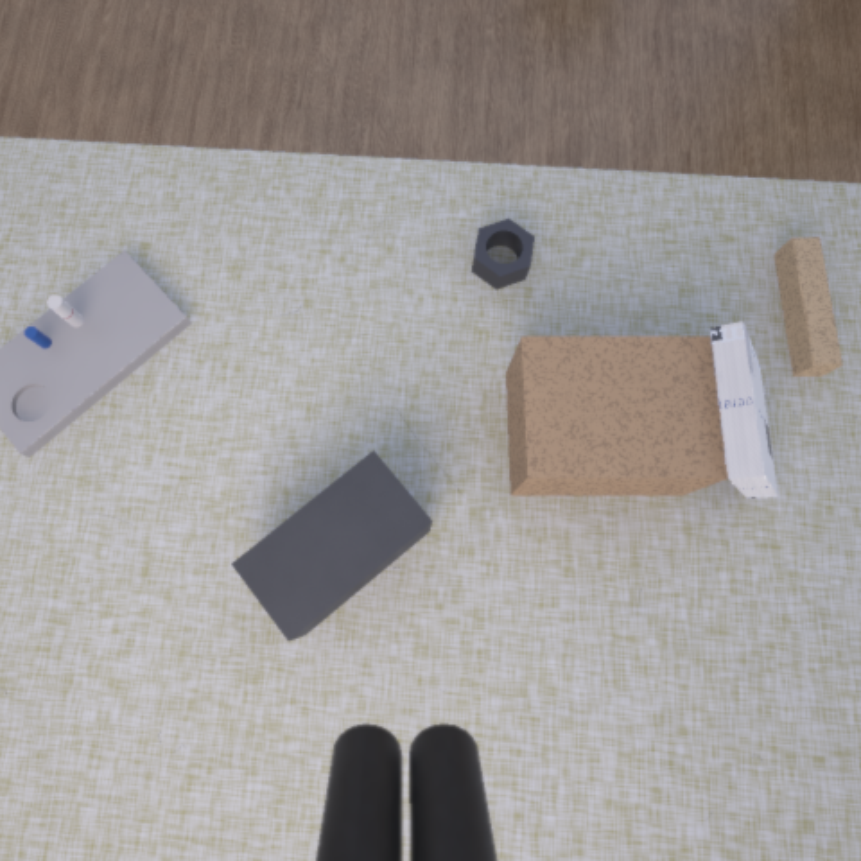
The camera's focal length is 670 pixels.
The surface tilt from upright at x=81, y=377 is 90 deg.
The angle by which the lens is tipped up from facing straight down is 14 deg.
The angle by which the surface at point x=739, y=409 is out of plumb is 58 deg.
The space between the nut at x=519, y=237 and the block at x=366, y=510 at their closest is 5 inches.
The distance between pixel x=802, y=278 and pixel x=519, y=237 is 6 inches.
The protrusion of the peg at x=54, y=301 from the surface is 1 inch.
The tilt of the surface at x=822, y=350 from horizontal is 1 deg.
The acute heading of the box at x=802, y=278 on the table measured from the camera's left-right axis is 89 deg.
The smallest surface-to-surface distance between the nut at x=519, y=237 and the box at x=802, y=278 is 6 inches.
